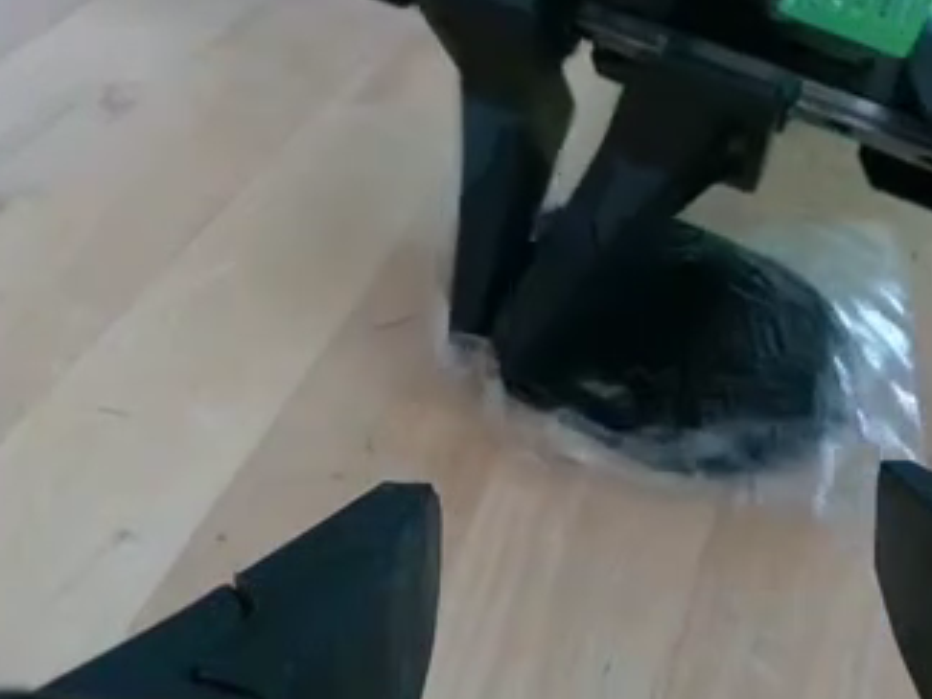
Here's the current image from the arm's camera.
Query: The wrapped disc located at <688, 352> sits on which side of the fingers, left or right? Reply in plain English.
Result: Right, that's it.
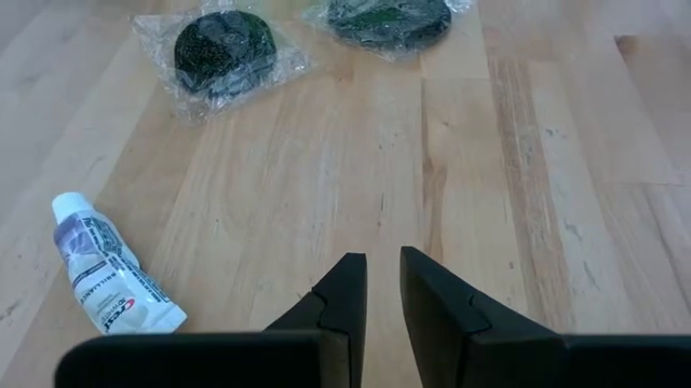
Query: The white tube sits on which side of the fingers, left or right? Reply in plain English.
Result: Left, that's it.
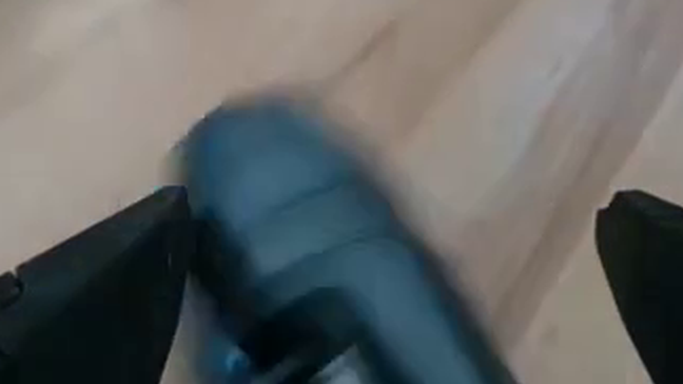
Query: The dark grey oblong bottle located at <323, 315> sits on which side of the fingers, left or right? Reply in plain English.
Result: Left, that's it.
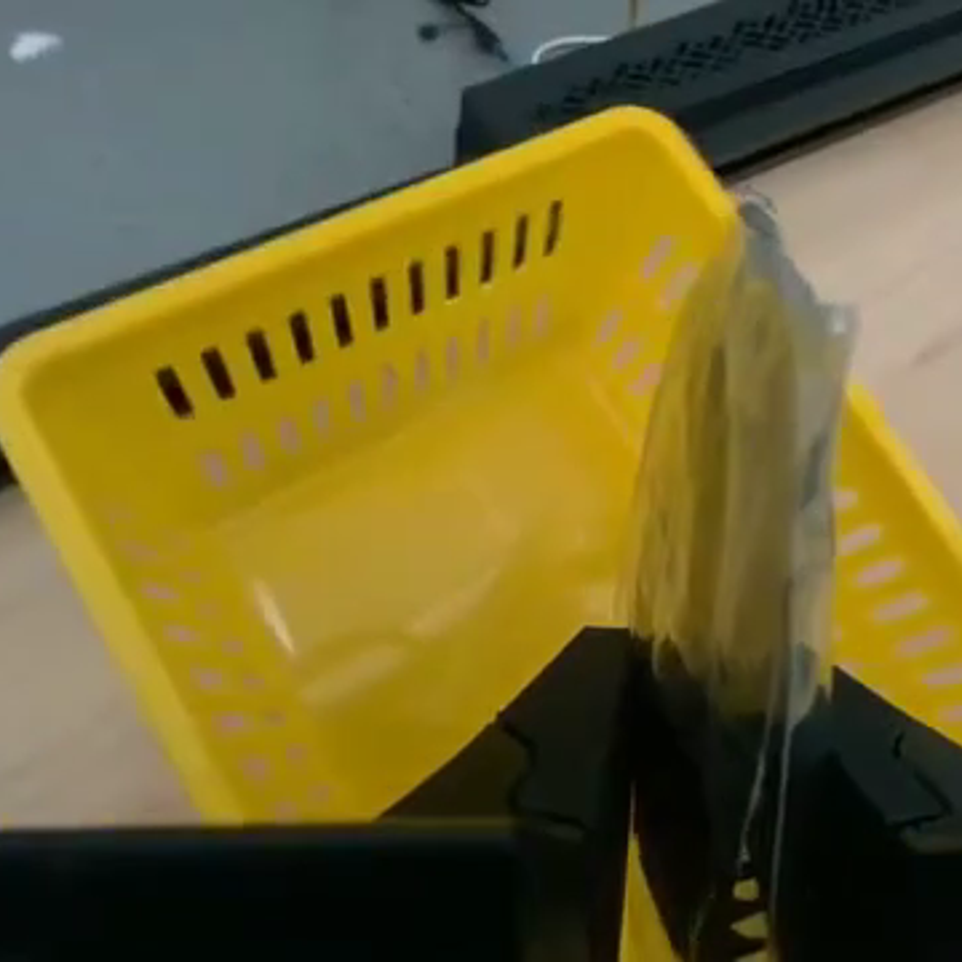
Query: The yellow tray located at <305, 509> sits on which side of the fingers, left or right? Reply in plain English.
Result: Left, that's it.
